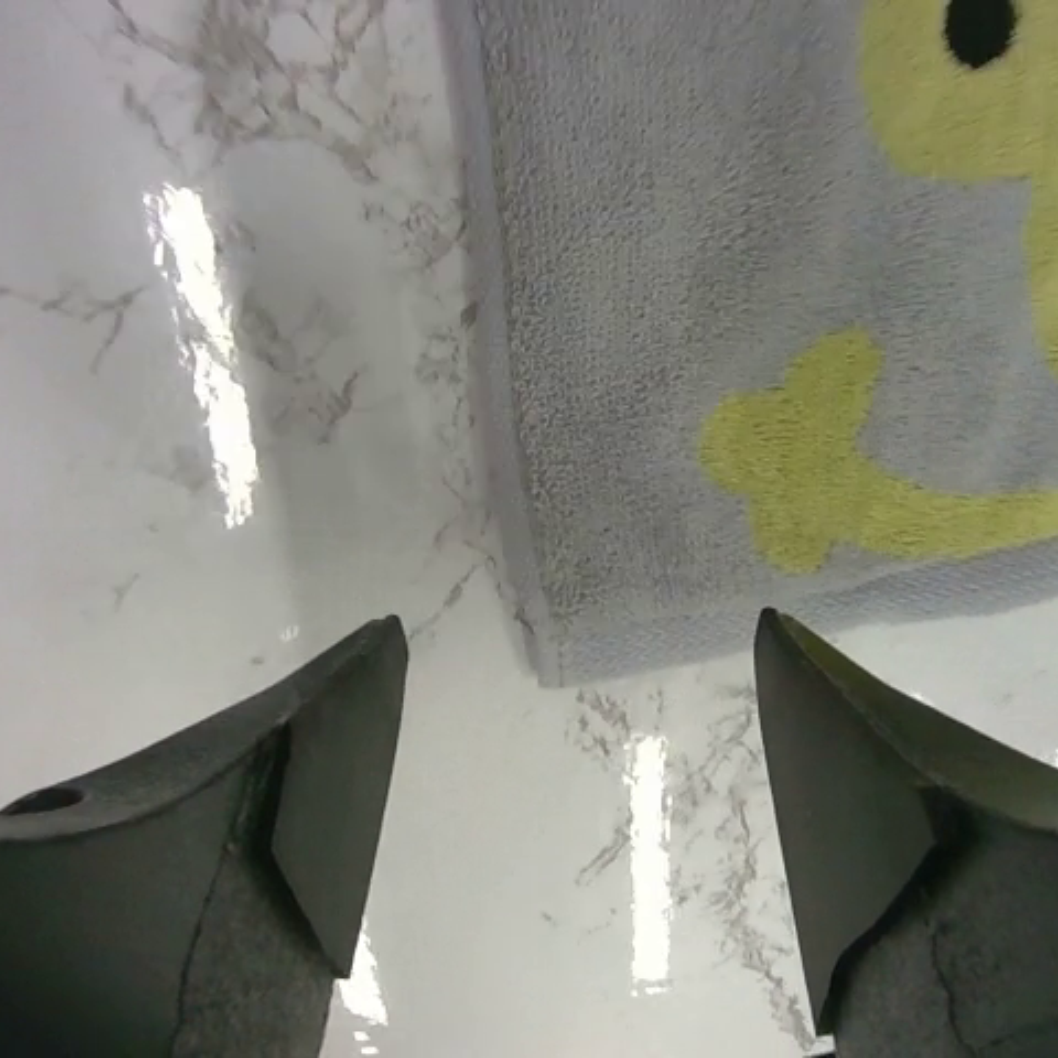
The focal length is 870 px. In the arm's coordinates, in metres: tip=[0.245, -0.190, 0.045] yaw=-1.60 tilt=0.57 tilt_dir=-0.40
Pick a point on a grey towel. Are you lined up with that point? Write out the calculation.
Grey towel: at (750, 331)
Where the gripper would land: (543, 572)
Offset right in the image ≈ 0.042 m
Offset up in the image ≈ 0.047 m
Image right, in the arm's axes = (cos(yaw), sin(yaw)) = (cos(-1.60), sin(-1.60)) = (-0.029, -1.000)
Image up, in the arm's axes = (-sin(yaw), cos(yaw)) = (1.000, -0.029)
Move = offset right × image right + offset up × image up = 0.042 × (-0.029, -1.000) + 0.047 × (1.000, -0.029) = (0.046, -0.043) m
New position = tip + move = (0.245, -0.190) + (0.046, -0.043) = (0.291, -0.233) m
Distance to move = √(0.046² + (-0.043)²) = 0.063 m
Lined up (within 0.02 m)? 0.063 ≥ 0.02, so no
